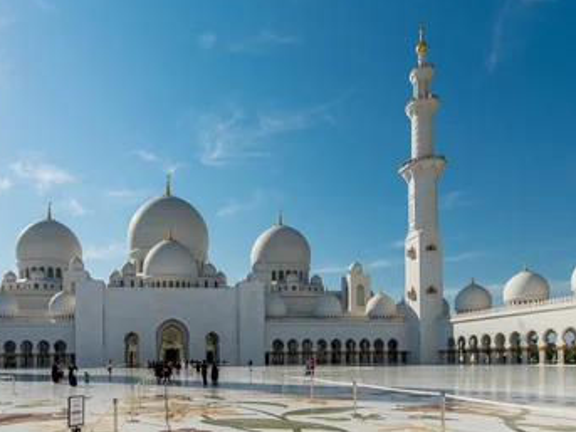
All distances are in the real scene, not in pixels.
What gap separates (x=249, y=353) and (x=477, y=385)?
85.6 feet

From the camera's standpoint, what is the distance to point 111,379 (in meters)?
22.3

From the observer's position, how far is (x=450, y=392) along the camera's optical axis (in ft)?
47.1

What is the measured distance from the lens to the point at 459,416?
936 centimetres

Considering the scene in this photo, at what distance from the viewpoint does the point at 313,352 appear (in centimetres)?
4416

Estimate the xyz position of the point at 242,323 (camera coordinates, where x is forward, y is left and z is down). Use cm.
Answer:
(4155, 318, 743)

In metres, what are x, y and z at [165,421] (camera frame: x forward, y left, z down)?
(8.81, 1.82, 3.05)

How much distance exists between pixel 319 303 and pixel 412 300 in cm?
694

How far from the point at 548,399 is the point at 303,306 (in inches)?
1524

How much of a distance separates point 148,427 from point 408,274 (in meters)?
38.3

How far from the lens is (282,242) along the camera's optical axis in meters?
53.0

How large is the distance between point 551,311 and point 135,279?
86.4ft

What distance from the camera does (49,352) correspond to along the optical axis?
39.7 m

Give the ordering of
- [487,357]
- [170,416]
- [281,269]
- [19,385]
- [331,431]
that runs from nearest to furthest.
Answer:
1. [331,431]
2. [170,416]
3. [19,385]
4. [487,357]
5. [281,269]

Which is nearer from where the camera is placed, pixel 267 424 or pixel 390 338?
pixel 267 424

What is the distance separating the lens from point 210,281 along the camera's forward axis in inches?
1772

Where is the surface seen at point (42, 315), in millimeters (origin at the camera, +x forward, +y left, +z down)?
(42627, 18046, 7340)

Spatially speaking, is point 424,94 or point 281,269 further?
point 281,269

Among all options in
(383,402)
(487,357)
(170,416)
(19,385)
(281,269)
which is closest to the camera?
(170,416)

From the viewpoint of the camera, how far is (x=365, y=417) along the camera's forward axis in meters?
9.14

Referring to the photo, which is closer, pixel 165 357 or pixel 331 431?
pixel 331 431

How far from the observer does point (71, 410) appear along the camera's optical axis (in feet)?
14.0

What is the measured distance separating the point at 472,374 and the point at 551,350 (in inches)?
575
